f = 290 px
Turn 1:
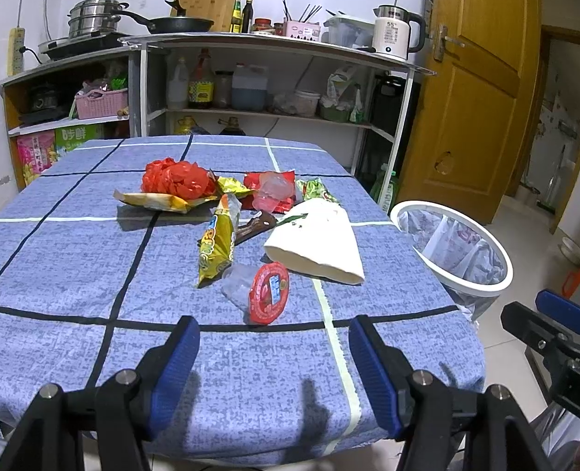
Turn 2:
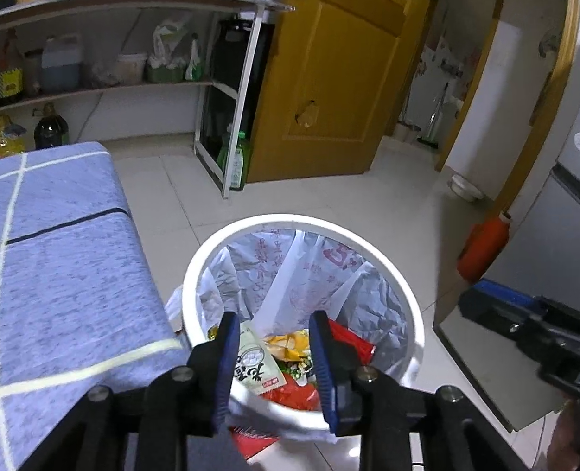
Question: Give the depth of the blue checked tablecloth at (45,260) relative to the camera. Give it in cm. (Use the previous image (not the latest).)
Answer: Around 20.8cm.

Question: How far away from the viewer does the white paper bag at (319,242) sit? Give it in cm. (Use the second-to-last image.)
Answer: Around 26.1cm.

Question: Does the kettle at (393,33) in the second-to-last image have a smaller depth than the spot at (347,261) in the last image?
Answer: No.

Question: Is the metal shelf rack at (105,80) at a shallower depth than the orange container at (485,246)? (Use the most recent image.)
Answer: Yes.

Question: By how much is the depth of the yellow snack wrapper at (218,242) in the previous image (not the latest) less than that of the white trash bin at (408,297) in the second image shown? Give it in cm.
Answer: 4.5cm.

